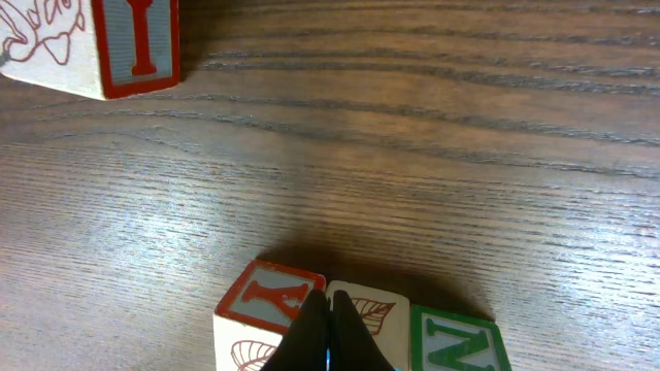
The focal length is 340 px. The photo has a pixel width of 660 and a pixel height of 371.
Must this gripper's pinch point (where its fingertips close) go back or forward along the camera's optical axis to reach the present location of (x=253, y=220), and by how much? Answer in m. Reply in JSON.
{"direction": "forward", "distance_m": 0.027}

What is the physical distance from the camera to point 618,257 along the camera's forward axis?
9.6 centimetres

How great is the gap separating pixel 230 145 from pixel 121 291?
10.0 centimetres

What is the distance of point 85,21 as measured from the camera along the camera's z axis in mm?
75

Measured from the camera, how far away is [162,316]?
156 millimetres

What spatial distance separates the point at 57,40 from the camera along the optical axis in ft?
0.257

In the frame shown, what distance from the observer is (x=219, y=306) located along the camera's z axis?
0.342 ft

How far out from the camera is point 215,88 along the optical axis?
0.106 meters

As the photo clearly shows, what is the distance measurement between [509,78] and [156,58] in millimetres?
95

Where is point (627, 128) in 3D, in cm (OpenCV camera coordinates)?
(7.6, -1.4, 8.3)

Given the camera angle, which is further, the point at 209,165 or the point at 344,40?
the point at 209,165

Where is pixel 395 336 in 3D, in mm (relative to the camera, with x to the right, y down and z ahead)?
(21, 47, 102)

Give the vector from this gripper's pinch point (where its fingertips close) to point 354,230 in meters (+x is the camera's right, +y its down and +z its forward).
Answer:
(0.009, -0.019, 0.019)

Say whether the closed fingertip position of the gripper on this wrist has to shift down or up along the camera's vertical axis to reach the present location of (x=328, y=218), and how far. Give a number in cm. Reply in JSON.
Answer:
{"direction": "up", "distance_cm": 2.3}

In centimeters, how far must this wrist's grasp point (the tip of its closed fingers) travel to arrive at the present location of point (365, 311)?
2.0

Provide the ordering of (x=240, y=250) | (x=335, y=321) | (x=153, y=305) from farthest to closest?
1. (x=153, y=305)
2. (x=240, y=250)
3. (x=335, y=321)

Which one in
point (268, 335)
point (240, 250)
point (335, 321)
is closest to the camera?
point (335, 321)

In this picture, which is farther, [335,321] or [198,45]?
[198,45]

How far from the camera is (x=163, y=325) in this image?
0.158 m

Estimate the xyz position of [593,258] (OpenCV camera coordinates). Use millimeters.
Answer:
(79, 22, 98)

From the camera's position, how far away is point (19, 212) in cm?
15.3

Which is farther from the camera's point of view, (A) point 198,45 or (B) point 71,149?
(B) point 71,149

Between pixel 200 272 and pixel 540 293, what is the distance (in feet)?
0.410

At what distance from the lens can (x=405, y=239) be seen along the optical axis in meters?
0.110

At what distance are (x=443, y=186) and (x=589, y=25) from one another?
51 millimetres

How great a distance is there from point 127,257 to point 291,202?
0.086 meters

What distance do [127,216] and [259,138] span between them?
2.83 inches
